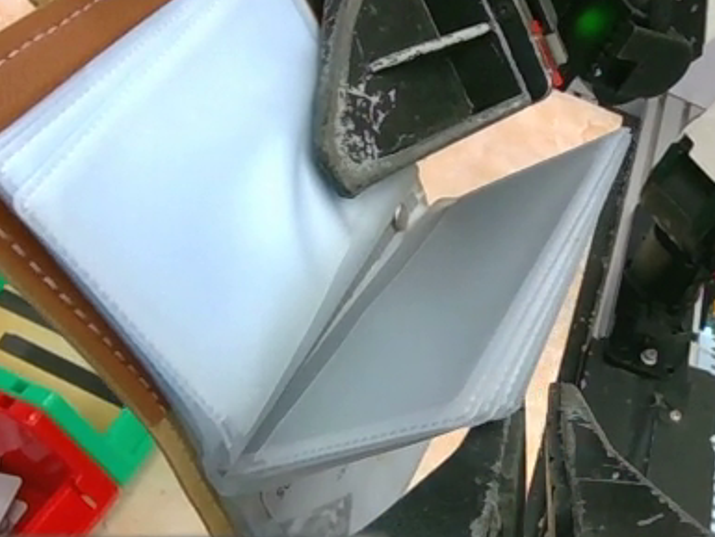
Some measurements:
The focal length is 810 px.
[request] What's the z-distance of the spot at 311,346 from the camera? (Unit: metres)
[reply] 0.169 m.
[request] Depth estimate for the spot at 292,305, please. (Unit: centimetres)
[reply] 16.5 cm.
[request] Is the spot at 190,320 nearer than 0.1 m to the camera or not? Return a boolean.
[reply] False
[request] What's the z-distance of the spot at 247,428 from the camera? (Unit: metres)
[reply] 0.150 m.
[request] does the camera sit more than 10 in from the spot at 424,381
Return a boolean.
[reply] False
